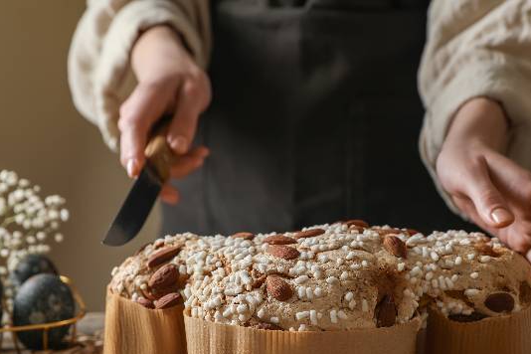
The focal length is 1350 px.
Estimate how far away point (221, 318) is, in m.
0.816
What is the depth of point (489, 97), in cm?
106.3
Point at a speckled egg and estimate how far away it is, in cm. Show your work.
Pixel: (43, 309)
Edge pixels: (39, 349), (46, 273)
Size in pixels = √((46 − 39)² + (349 − 273)²) = 76 px
True size ≈ 5.5 cm
Distance = focal length × true size / size in pixels = 1350 × 5.5 / 76 = 97.7 cm
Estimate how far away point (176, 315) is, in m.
0.877
